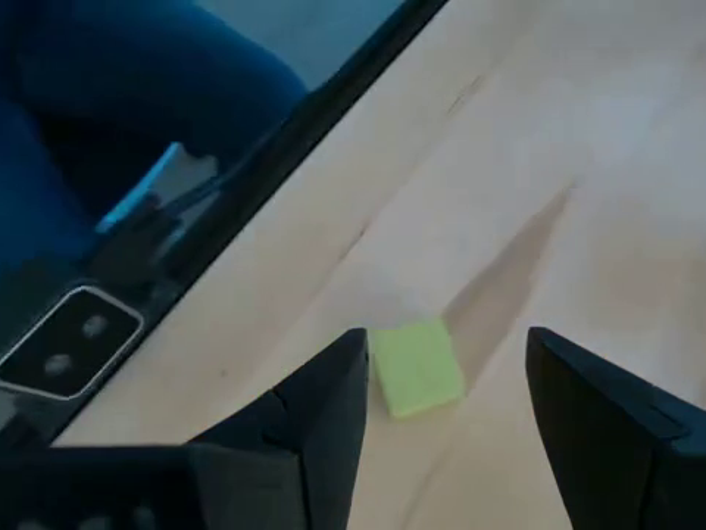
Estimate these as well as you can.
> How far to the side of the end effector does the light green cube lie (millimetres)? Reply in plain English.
About 6 mm left, I think.
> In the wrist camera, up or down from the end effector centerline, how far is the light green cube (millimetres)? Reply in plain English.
45 mm down in the wrist view.
